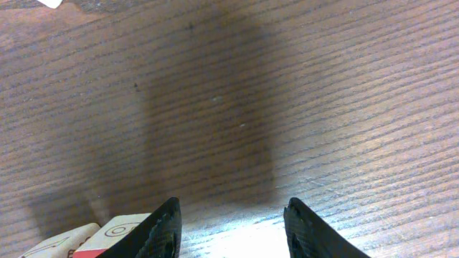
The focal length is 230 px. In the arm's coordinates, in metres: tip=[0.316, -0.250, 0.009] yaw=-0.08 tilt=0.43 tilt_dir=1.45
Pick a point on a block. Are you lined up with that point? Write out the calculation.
Block: pixel (59, 246)
Where the gripper would land: (228, 197)
Gap right in the picture: about -0.067 m
Gap up in the picture: about -0.014 m
Picture right, in the arm's axes = (cos(yaw), sin(yaw)) = (cos(-0.08), sin(-0.08)) = (0.997, -0.080)
Picture up, in the arm's axes = (-sin(yaw), cos(yaw)) = (0.080, 0.997)
Move = gap right * picture right + gap up * picture up = -0.067 * (0.997, -0.080) + (-0.014) * (0.080, 0.997) = (-0.068, -0.009) m
New position = tip + move = (0.316, -0.250) + (-0.068, -0.009) = (0.248, -0.259) m
Distance to move = sqrt((-0.068)^2 + (-0.009)^2) = 0.069 m
Lined up (within 0.02 m)? 0.069 >= 0.02, so no
